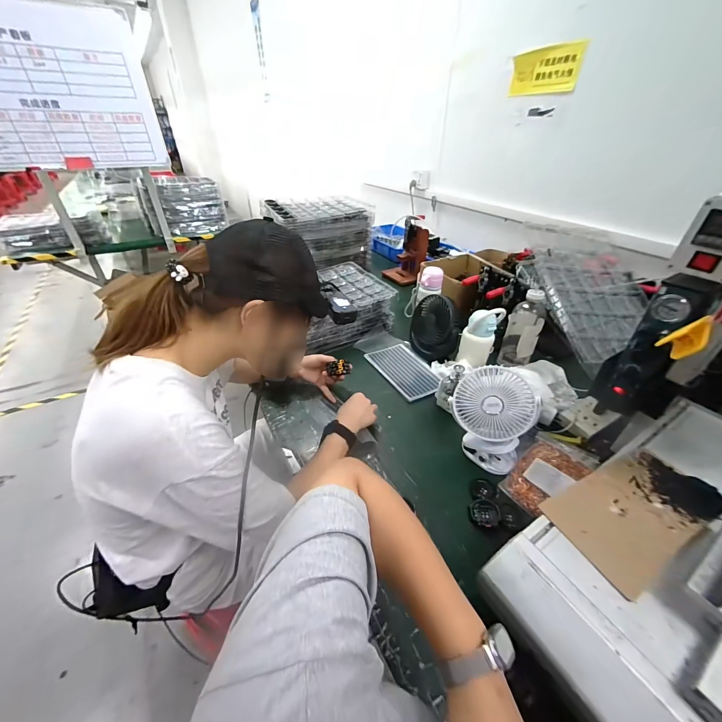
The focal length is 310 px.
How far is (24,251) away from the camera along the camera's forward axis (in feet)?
5.36

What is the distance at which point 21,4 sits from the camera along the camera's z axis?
1247 mm

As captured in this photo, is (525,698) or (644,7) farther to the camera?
(644,7)

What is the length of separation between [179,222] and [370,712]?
7.652 ft

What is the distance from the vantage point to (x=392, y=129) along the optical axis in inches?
72.13

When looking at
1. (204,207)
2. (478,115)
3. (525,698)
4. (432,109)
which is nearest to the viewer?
(525,698)

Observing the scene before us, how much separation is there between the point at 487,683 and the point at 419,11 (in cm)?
222.4

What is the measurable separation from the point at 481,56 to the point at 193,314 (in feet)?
5.09

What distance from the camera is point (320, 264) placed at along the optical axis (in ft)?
4.61

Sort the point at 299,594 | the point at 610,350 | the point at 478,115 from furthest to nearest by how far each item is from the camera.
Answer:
the point at 478,115
the point at 610,350
the point at 299,594

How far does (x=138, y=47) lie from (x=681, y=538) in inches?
98.48

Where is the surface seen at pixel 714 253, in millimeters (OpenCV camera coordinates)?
(507, -155, 450)

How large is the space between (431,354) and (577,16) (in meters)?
1.14

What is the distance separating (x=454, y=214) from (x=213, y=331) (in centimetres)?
138.6

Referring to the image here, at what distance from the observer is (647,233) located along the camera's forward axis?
32.30 inches

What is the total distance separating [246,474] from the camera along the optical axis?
0.46 m

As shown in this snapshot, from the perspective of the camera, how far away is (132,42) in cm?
144.2

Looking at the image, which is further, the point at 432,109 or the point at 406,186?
the point at 406,186

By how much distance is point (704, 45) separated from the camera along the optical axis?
2.328 feet

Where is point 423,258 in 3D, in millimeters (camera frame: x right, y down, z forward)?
(277, -454, 1390)

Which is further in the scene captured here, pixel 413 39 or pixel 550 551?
pixel 413 39

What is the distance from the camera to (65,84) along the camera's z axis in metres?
1.39

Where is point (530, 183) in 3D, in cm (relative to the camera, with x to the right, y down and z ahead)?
(66.1, -69.5, 122.5)
